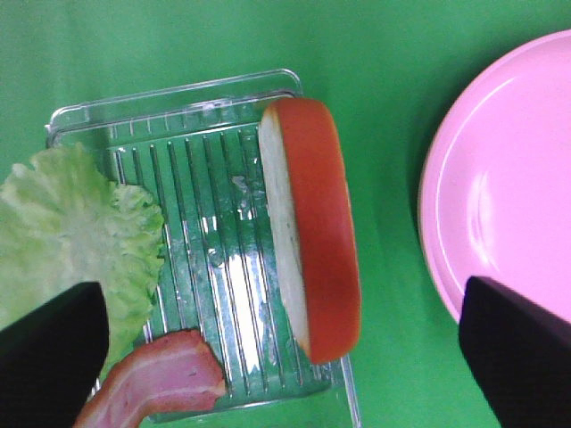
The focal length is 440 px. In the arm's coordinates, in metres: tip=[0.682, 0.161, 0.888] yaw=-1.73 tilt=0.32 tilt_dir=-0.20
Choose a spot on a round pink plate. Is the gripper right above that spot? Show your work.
Round pink plate: pixel (494, 207)
Where the gripper would land: (275, 235)
Error right in the image ≈ 0.132 m
Error up in the image ≈ 0.020 m
Image right, in the arm's axes = (cos(yaw), sin(yaw)) = (cos(-1.73), sin(-1.73)) = (-0.159, -0.987)
Image up, in the arm's axes = (-sin(yaw), cos(yaw)) = (0.987, -0.159)
Move = error right × image right + error up × image up = 0.132 × (-0.159, -0.987) + 0.020 × (0.987, -0.159) = (-0.001, -0.133) m
New position = tip + move = (0.682, 0.161) + (-0.001, -0.133) = (0.681, 0.028) m
Distance to move = √((-0.001)² + (-0.133)²) = 0.133 m
Lined up (within 0.02 m)? 0.133 ≥ 0.02, so no
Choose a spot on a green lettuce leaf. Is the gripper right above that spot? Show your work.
Green lettuce leaf: pixel (76, 226)
Where the gripper would land: (275, 235)
Error right in the image ≈ -0.104 m
Error up in the image ≈ 0.009 m
Image right, in the arm's axes = (cos(yaw), sin(yaw)) = (cos(-1.73), sin(-1.73)) = (-0.159, -0.987)
Image up, in the arm's axes = (-sin(yaw), cos(yaw)) = (0.987, -0.159)
Move = error right × image right + error up × image up = -0.104 × (-0.159, -0.987) + 0.009 × (0.987, -0.159) = (0.025, 0.101) m
New position = tip + move = (0.682, 0.161) + (0.025, 0.101) = (0.707, 0.262) m
Distance to move = √(0.025² + 0.101²) = 0.104 m
Lined up (within 0.02 m)? 0.104 ≥ 0.02, so no
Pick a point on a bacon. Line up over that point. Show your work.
Bacon: pixel (173, 374)
Where the gripper would land: (275, 235)
Error right in the image ≈ -0.061 m
Error up in the image ≈ -0.085 m
Image right, in the arm's axes = (cos(yaw), sin(yaw)) = (cos(-1.73), sin(-1.73)) = (-0.159, -0.987)
Image up, in the arm's axes = (-sin(yaw), cos(yaw)) = (0.987, -0.159)
Move = error right × image right + error up × image up = -0.061 × (-0.159, -0.987) + (-0.085) × (0.987, -0.159) = (-0.074, 0.074) m
New position = tip + move = (0.682, 0.161) + (-0.074, 0.074) = (0.608, 0.235) m
Distance to move = √((-0.074)² + 0.074²) = 0.105 m
Already lined up (within 0.02 m)? 0.105 ≥ 0.02, so no
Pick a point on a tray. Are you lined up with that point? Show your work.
Tray: pixel (183, 142)
Where the gripper would land: (275, 235)
Error right in the image ≈ -0.059 m
Error up in the image ≈ 0.057 m
Image right, in the arm's axes = (cos(yaw), sin(yaw)) = (cos(-1.73), sin(-1.73)) = (-0.159, -0.987)
Image up, in the arm's axes = (-sin(yaw), cos(yaw)) = (0.987, -0.159)
Move = error right × image right + error up × image up = -0.059 × (-0.159, -0.987) + 0.057 × (0.987, -0.159) = (0.066, 0.049) m
New position = tip + move = (0.682, 0.161) + (0.066, 0.049) = (0.748, 0.210) m
Distance to move = √(0.066² + 0.049²) = 0.082 m
Lined up (within 0.02 m)? 0.082 ≥ 0.02, so no
